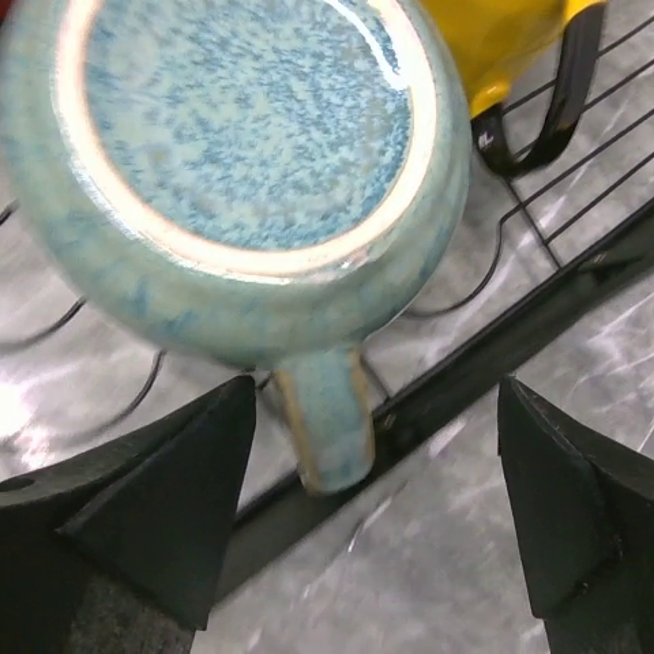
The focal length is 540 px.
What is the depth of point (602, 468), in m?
0.083
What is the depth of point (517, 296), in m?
0.239
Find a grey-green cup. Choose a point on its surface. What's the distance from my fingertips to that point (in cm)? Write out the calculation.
Where the fingertips would meet: at (372, 391), depth ≈ 14.9 cm
Grey-green cup: at (239, 150), depth ≈ 10.0 cm
Forward = object depth - fingertip depth = 10.0 - 14.9 = -4.9 cm
Right of the fingertips ≈ -2.3 cm
Down from the fingertips ≈ -5.1 cm
Total distance = √(forward² + right² + down²) = √((-4.9)² + (-2.3)² + (-5.1)²) = 7.4 cm
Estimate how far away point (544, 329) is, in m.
0.173
